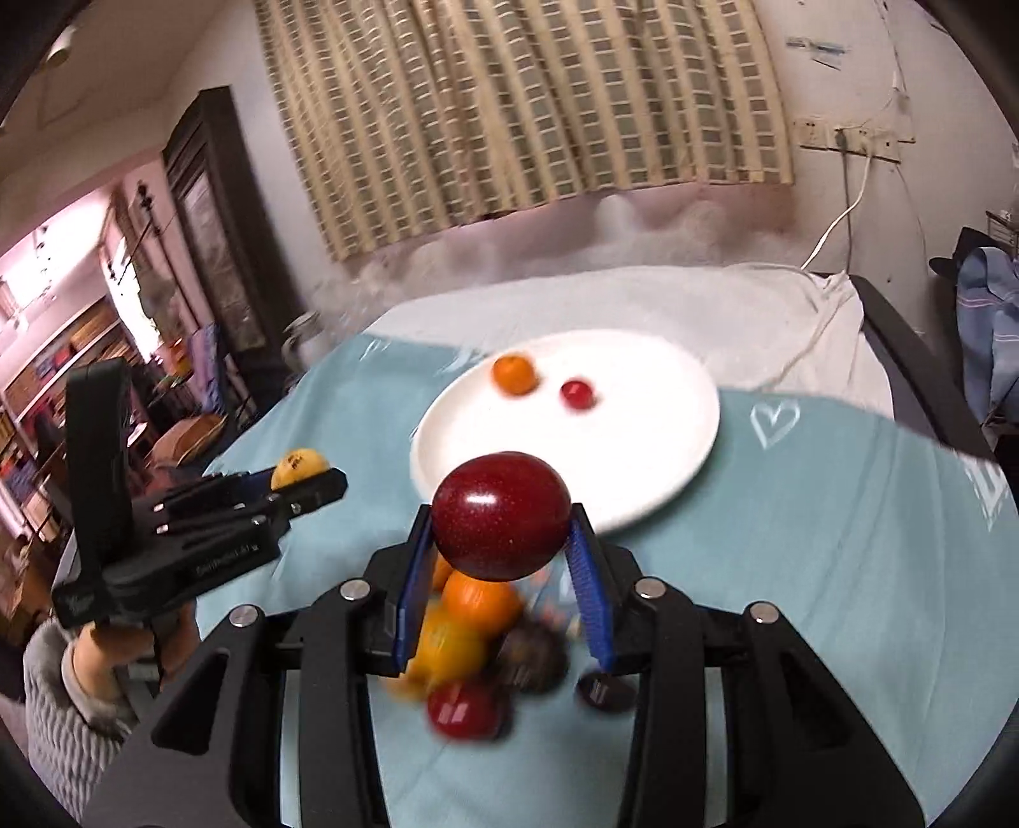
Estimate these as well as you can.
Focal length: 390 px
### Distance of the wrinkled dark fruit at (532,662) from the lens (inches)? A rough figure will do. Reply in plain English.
In camera coordinates, the wrinkled dark fruit at (532,662) has a depth of 7 inches.

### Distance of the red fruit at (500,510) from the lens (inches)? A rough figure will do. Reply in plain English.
In camera coordinates, the red fruit at (500,510) has a depth of 4 inches.

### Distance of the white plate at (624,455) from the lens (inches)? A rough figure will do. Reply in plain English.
In camera coordinates, the white plate at (624,455) has a depth of 11 inches.

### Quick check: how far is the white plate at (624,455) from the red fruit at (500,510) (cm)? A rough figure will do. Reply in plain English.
Between the white plate at (624,455) and the red fruit at (500,510), the distance is 21 centimetres.

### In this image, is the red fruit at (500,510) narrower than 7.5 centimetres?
Yes

